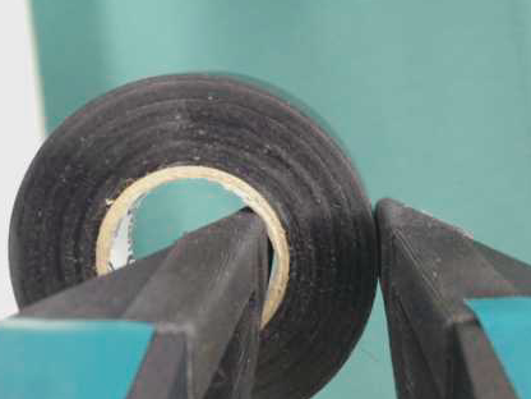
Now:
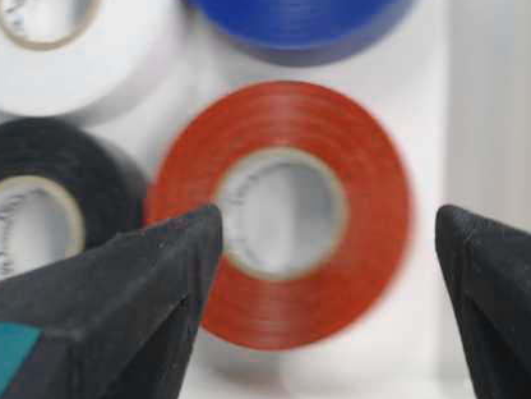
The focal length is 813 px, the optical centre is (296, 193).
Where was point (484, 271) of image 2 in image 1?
on the gripper
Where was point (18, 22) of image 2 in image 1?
out of view
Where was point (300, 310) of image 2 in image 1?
out of view
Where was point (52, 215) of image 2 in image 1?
out of view
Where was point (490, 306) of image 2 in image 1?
on the gripper
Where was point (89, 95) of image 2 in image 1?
out of view
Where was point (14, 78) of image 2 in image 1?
out of view
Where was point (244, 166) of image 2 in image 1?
out of view
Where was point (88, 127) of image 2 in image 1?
out of view
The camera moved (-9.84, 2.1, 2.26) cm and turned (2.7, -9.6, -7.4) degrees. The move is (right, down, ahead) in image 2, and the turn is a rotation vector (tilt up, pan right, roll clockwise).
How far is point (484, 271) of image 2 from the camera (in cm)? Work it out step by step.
In image 1: it moves with the camera, so can't triangulate
Depth by eye ≈ 12.7 cm
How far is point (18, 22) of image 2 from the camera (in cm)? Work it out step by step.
In image 1: out of view, so can't triangulate
Depth by eye ≈ 24.7 cm
